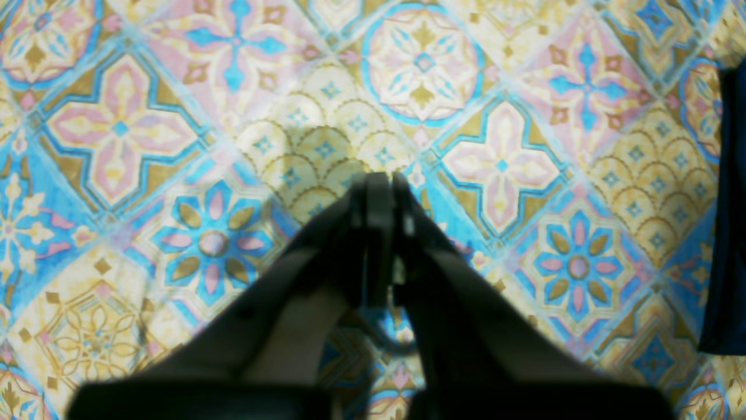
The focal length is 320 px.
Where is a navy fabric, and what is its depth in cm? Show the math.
Location: (724, 330)
Edge pixels: (722, 76), (722, 354)
Apparent size = 354 − 76 = 278 px
Actual size ≈ 22.1 cm
Depth = focal length × actual size ÷ apparent size = 320 × 22.1 ÷ 278 = 25.4 cm
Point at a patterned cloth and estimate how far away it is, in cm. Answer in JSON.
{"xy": [200, 112], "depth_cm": 20.0}
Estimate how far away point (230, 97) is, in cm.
20.3
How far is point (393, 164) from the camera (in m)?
0.212
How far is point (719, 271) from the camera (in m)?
0.239
